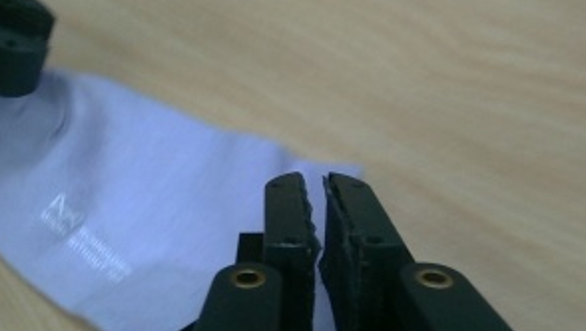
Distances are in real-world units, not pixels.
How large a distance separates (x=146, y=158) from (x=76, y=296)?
5.3 centimetres

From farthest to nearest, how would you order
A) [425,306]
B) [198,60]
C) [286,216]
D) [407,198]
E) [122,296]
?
1. [198,60]
2. [407,198]
3. [122,296]
4. [286,216]
5. [425,306]

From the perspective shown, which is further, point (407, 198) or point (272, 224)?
point (407, 198)

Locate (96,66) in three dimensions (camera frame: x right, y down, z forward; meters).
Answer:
(-0.094, -0.047, 0.204)

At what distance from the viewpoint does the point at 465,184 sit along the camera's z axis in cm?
14.9

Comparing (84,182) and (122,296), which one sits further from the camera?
(84,182)

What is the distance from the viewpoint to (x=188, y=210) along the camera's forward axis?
0.145 meters

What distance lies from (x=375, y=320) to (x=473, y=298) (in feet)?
0.062

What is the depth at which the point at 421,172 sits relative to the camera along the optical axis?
0.154 m

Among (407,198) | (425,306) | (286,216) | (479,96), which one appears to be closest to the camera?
(425,306)

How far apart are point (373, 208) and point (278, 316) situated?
0.119 ft

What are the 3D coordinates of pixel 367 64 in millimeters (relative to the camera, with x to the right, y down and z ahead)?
(31, -42, 186)

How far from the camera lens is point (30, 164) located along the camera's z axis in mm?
161

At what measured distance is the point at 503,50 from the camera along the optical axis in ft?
0.602

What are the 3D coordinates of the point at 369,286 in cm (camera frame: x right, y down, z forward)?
(1.4, 2.1, 7.6)

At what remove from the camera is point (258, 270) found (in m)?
0.072

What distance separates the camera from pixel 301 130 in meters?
0.170

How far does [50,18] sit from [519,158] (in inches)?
6.95

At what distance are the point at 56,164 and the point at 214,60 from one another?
0.081 metres

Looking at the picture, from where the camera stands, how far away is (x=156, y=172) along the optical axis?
156mm

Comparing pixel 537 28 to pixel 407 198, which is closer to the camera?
pixel 407 198

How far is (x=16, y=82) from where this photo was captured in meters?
0.150

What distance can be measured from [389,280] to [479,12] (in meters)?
0.164
